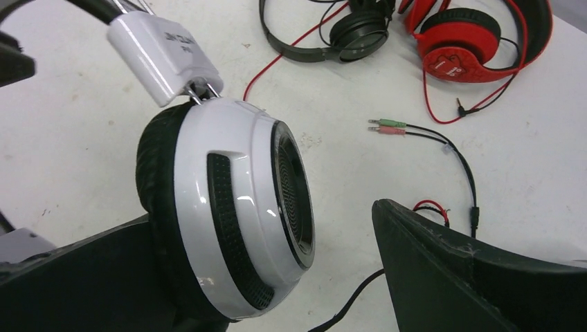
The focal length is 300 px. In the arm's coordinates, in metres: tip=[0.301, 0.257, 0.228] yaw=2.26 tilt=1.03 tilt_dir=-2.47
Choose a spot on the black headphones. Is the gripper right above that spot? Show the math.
Black headphones: pixel (359, 34)
Where the gripper would land: (282, 209)
Offset right in the image: about 0.085 m
Offset up in the image: about 0.196 m
Image right, in the arm's axes = (cos(yaw), sin(yaw)) = (cos(2.26), sin(2.26)) = (-0.636, 0.772)
Image up, in the arm's axes = (-sin(yaw), cos(yaw)) = (-0.772, -0.636)
Move = offset right * image right + offset up * image up = 0.085 * (-0.636, 0.772) + 0.196 * (-0.772, -0.636) = (-0.205, -0.059) m
New position = tip + move = (0.301, 0.257) + (-0.205, -0.059) = (0.096, 0.198) m
Distance to move = sqrt((-0.205)^2 + (-0.059)^2) = 0.213 m
Lined up (within 0.02 m)? 0.213 >= 0.02, so no
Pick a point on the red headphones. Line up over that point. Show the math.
Red headphones: pixel (459, 34)
Where the gripper would land: (282, 209)
Offset right in the image: about 0.192 m
Offset up in the image: about 0.189 m
Image right, in the arm's axes = (cos(yaw), sin(yaw)) = (cos(2.26), sin(2.26)) = (-0.636, 0.772)
Image up, in the arm's axes = (-sin(yaw), cos(yaw)) = (-0.772, -0.636)
Move = offset right * image right + offset up * image up = 0.192 * (-0.636, 0.772) + 0.189 * (-0.772, -0.636) = (-0.268, 0.028) m
New position = tip + move = (0.301, 0.257) + (-0.268, 0.028) = (0.033, 0.285) m
Distance to move = sqrt((-0.268)^2 + 0.028^2) = 0.269 m
Lined up to begin with (within 0.02 m)? 0.269 >= 0.02, so no
